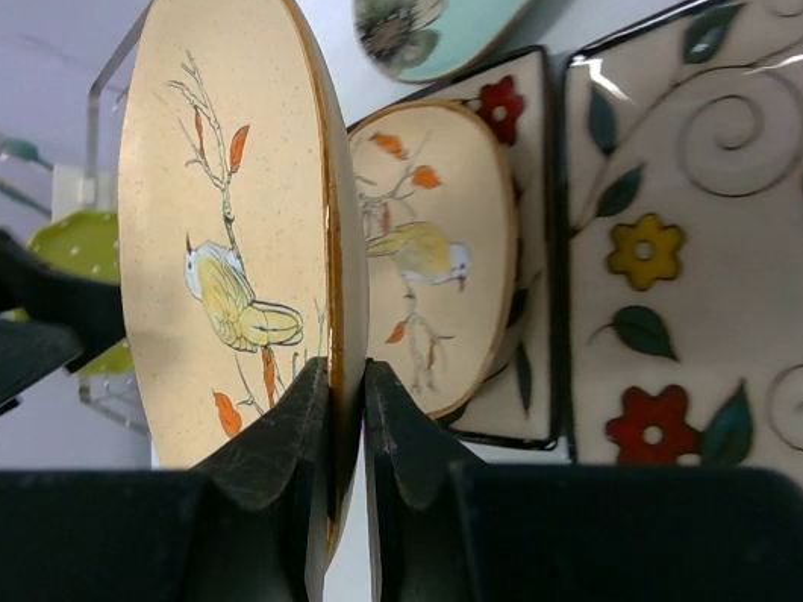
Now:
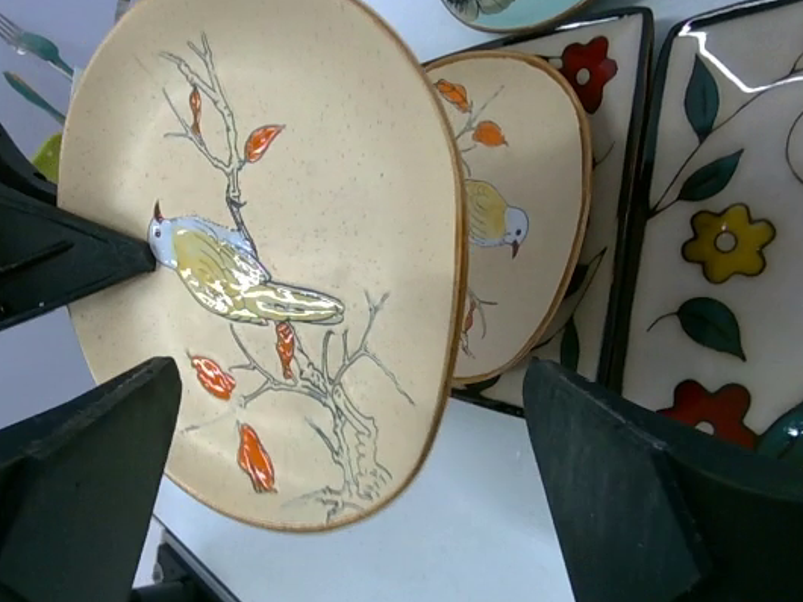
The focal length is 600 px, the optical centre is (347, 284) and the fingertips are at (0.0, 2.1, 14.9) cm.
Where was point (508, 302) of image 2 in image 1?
[461, 334]
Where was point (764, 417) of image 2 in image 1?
[703, 414]
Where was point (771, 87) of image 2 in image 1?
[659, 102]
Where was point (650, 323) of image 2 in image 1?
[589, 337]
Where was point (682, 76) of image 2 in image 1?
[581, 102]
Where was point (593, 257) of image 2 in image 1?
[530, 281]
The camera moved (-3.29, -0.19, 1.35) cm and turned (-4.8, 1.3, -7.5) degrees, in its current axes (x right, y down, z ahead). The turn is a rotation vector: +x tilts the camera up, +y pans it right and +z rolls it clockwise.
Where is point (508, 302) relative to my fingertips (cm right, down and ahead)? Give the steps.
Same point in image 1: (461, 334)
Lens distortion: small
Without the rotation = (461, 334) rotated by (4.8, -1.3, 7.5) degrees = (442, 297)
Shift in x = 442 - 508 = -66 px
Pixels from centre = 442 - 347 = 95 px
Depth = (focal length · move right - pixels from centre · move ahead) / shift = (600 · (-3.29) - 95 · 1.35) / (-66) = (-1974 - 128.25) / (-66) = -2102.25 / (-66) = 31.9 cm
Right of the camera = (x - centre x) · depth / focal length = (508 - 347) · 31.9 / 600 = 8.6 cm
Down from the camera = (y - centre y) · depth / focal length = (302 - 284) · 31.9 / 600 = 1.0 cm
Offset = (right, down, depth) - fingertips = (8.6, 1.0, 31.9) - (0.0, 2.1, 14.9) = (8.6, -1.1, 17.0) cm
If I closed now, would that point be between the fingertips? no
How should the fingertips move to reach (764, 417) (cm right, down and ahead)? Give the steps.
Same point in image 1: (703, 414)
Lens distortion: small
Without the rotation = (703, 414) rotated by (4.8, -1.3, 7.5) degrees = (663, 404)
Shift in x = 663 - 764 = -101 px
Pixels from centre = 663 - 347 = 316 px
Depth = (focal length · move right - pixels from centre · move ahead) / shift = (600 · (-3.29) - 316 · 1.35) / (-101) = (-1974 - 426.6) / (-101) = -2400.6 / (-101) = 23.8 cm
Right of the camera ≈ 16.8 cm
Down from the camera ≈ 5.4 cm
Offset = (right, down, depth) - fingertips = (16.8, 5.4, 23.8) - (0.0, 2.1, 14.9) = (16.8, 3.3, 8.9) cm
If I closed now, would that point be between the fingertips? no
